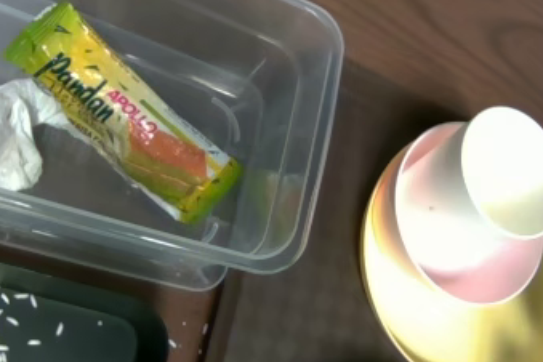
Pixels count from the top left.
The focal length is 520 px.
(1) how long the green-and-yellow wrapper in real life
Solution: It's 13.4 centimetres long.
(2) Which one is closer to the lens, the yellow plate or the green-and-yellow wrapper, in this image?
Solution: The closer one is the green-and-yellow wrapper.
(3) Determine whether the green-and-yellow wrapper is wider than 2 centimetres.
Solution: Yep
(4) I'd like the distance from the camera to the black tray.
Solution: It's 28.8 centimetres away.
